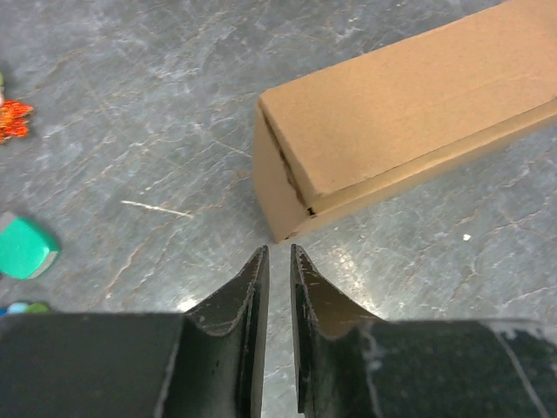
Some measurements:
Question: in the image, relative to the box at (x=354, y=132), is the flower charm left or right?
Answer: Left

Question: From the camera's point of view, does the box at (x=354, y=132) need to move closer or farther to get to the flower charm?
Answer: Farther

